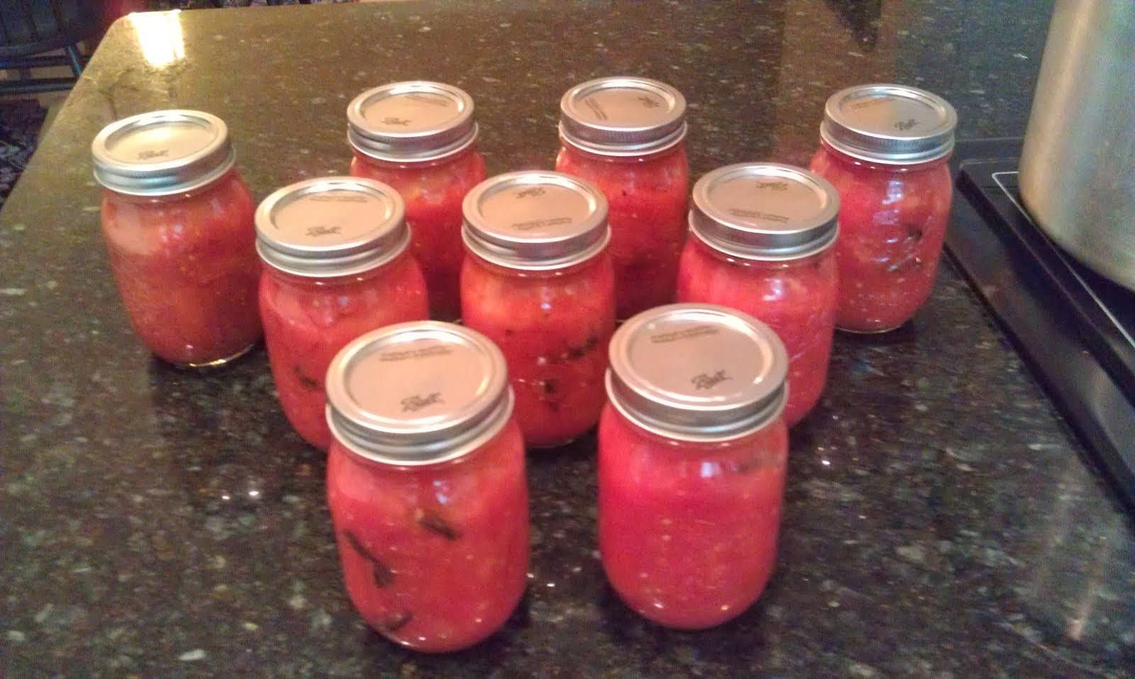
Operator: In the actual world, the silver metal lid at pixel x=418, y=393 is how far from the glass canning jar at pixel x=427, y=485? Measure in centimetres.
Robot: 3.7 centimetres
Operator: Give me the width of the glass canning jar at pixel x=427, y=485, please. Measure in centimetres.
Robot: 7.9 centimetres
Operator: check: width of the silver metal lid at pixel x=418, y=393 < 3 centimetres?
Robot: No
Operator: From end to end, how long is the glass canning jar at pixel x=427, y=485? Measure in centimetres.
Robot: 13.2 centimetres
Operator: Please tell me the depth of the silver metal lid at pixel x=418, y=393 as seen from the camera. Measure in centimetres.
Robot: 57.5 centimetres
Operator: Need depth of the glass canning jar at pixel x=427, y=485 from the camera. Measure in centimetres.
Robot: 56.9 centimetres
